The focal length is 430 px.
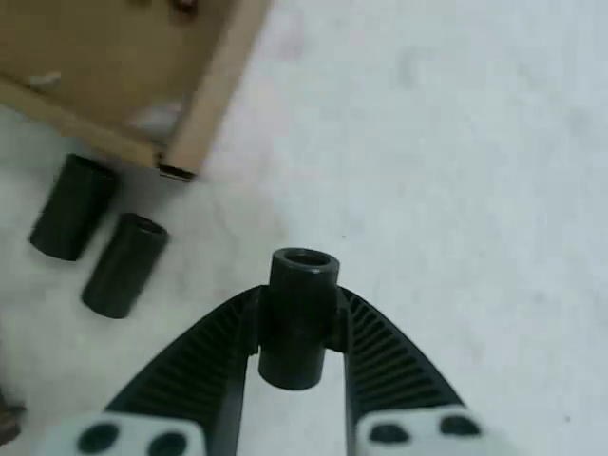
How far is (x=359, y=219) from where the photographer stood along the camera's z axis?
0.156m

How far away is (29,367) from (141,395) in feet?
0.359

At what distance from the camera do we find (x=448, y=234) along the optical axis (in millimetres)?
155

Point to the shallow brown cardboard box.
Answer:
(214, 105)

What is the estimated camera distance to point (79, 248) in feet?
0.508

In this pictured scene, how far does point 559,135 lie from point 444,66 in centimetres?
4.8

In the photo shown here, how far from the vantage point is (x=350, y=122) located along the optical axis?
0.500 feet

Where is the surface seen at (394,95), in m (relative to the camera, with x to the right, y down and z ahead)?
(0.028, -0.047, 0.151)

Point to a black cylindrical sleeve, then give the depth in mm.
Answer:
(301, 275), 110 mm

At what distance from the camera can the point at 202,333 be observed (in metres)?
0.103

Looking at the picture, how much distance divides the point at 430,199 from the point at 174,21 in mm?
111

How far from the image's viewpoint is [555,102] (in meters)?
0.151

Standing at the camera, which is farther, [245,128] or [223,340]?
[245,128]

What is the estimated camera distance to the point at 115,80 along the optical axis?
0.155 metres

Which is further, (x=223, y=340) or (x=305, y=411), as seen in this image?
(x=305, y=411)

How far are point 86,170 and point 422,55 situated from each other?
123mm

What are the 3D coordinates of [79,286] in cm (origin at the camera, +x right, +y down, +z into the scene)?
(-8.7, 2.2, 15.9)

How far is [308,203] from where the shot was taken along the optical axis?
155mm

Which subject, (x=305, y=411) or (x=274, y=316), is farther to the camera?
(x=305, y=411)
